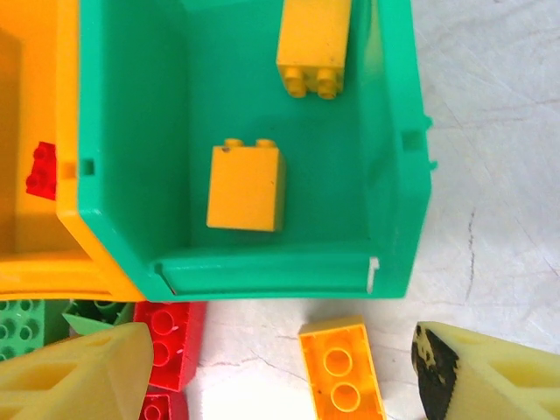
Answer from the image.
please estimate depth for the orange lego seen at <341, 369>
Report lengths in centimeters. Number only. 16
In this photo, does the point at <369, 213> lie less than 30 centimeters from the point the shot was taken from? Yep.
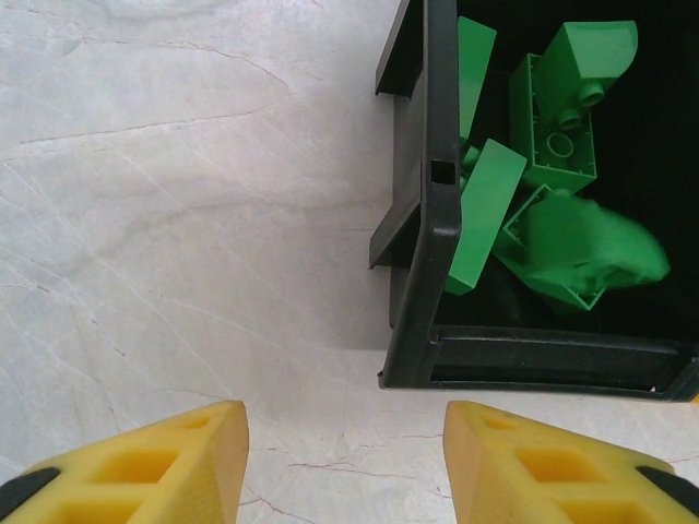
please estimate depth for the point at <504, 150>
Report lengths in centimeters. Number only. 18
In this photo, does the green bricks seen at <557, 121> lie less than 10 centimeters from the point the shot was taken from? Nope.
